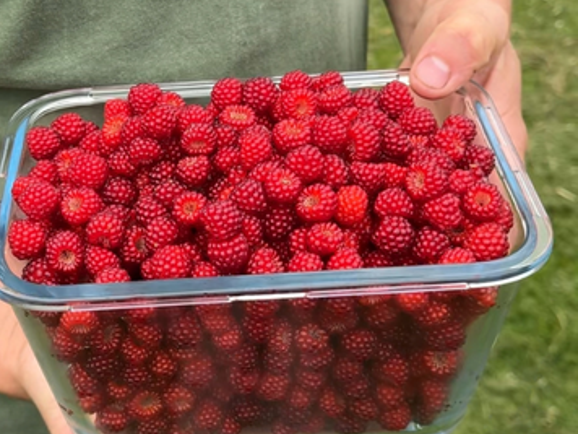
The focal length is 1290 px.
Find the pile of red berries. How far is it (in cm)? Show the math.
Pixel: (257, 223)
Opposite edges: (18, 257), (505, 247)
Span in the image = sqrt((505 - 18)**2 + (257 - 247)**2) = 487 px
Real span ~ 17.8 cm
Depth = focal length * real span / span in the image = 1290 * 17.8 / 487 = 47.1 cm
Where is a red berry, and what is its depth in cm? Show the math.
Pixel: (487, 243)
Opposite edges: (465, 239), (508, 246)
Span in the image = sqrt((508 - 465)**2 + (246 - 239)**2) = 44 px
Real span ~ 1.6 cm
Depth = focal length * real span / span in the image = 1290 * 1.6 / 44 = 46.9 cm
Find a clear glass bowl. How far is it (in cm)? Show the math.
Pixel: (239, 299)
Opposite edges: (25, 329), (502, 319)
Span in the image = sqrt((502 - 25)**2 + (329 - 319)**2) = 477 px
Real span ~ 17.5 cm
Depth = focal length * real span / span in the image = 1290 * 17.5 / 477 = 47.3 cm
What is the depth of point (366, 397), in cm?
47.9
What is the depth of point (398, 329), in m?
0.457
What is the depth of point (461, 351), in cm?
47.5
